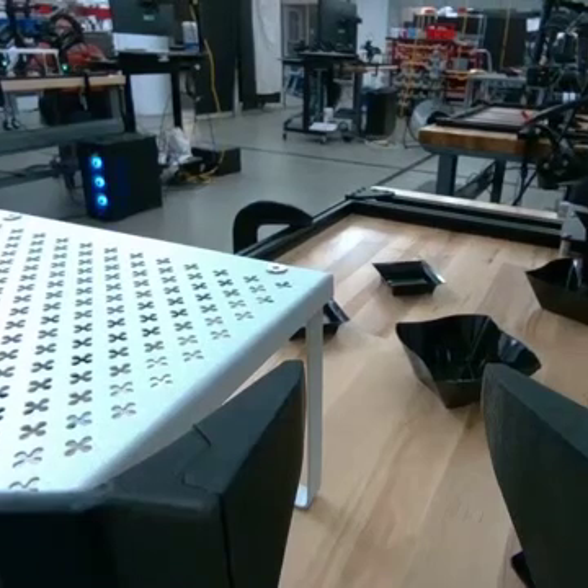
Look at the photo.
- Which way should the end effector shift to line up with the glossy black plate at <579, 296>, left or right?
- Right.
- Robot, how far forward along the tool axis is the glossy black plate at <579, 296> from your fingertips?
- 35.2 cm.
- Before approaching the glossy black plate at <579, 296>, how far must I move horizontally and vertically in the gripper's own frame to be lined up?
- Right: 18.9 cm, then down: 10.5 cm.
